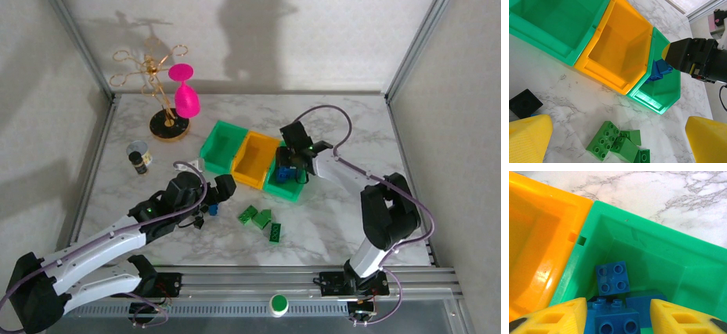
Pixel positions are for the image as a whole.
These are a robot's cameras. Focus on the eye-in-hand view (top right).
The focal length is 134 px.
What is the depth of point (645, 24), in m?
0.318
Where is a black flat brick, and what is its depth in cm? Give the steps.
Position in the image: (524, 103)
Endpoints: (516, 95), (532, 113)
Span in pixels = √((532 - 516)² + (113 - 95)²) = 24 px
Actual span ≈ 3.2 cm
Depth = focal length × actual span / span in pixels = 134 × 3.2 / 24 = 17.9 cm
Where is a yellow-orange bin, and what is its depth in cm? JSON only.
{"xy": [621, 50], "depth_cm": 34.8}
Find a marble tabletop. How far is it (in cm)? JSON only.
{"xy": [577, 102], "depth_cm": 24.8}
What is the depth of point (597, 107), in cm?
26.9
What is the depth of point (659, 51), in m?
0.373
